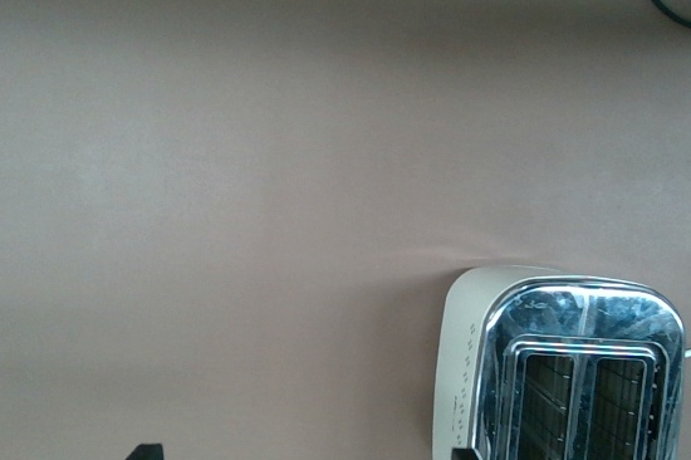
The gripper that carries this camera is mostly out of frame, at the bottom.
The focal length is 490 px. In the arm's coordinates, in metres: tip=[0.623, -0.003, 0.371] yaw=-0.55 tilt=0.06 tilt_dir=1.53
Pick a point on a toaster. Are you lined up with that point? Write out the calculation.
Toaster: pixel (567, 406)
Spot straight below the gripper: (341, 314)
Offset right in the image ≈ 0.174 m
Offset up in the image ≈ -0.050 m
Image right, in the arm's axes = (cos(yaw), sin(yaw)) = (cos(-0.55), sin(-0.55)) = (0.853, -0.523)
Image up, in the arm's axes = (-sin(yaw), cos(yaw)) = (0.523, 0.853)
Move = offset right × image right + offset up × image up = 0.174 × (0.853, -0.523) + (-0.050) × (0.523, 0.853) = (0.122, -0.134) m
Goal = tip + move = (0.623, -0.003) + (0.122, -0.134) = (0.745, -0.137) m
Length of the move = √(0.122² + (-0.134)²) = 0.181 m
Lined up (within 0.02 m)? 0.181 ≥ 0.02, so no
